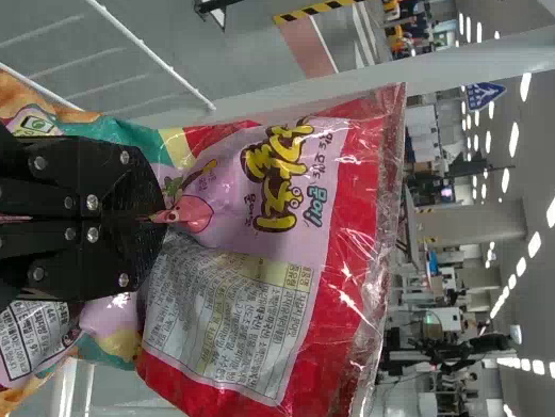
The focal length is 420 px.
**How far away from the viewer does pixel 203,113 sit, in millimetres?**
262mm or so.

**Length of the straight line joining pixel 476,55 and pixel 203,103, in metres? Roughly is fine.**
Around 0.16m, point to point.

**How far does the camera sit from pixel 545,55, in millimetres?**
I'd estimate 190mm.

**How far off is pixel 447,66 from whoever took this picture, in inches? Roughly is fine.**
Pixel 447,66 sits about 8in away.

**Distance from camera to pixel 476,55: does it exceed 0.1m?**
Yes.

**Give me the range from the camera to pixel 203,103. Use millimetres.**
I'd say 260mm.

